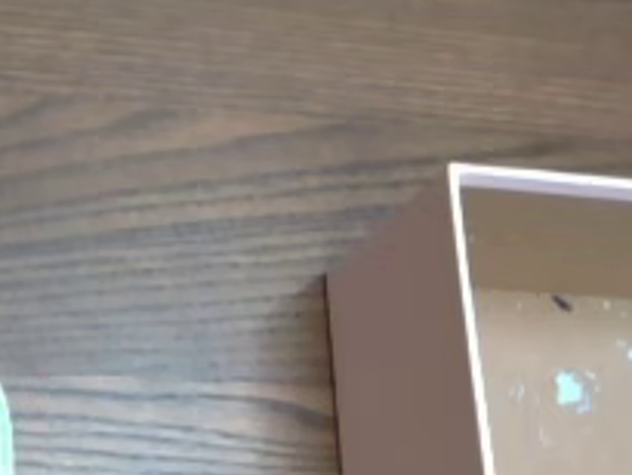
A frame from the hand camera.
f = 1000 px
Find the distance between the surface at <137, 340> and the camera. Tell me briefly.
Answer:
Looks like 38.0 cm.
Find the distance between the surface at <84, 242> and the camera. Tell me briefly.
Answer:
Looks like 38.7 cm.
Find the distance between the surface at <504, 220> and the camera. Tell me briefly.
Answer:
Looks like 37.6 cm.
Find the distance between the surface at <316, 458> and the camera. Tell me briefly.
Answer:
Looks like 39.0 cm.
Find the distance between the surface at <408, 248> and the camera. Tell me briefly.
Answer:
Looks like 35.5 cm.
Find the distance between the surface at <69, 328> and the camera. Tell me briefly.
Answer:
Looks like 37.1 cm.
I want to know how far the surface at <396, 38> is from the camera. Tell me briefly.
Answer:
48.5 cm from the camera.
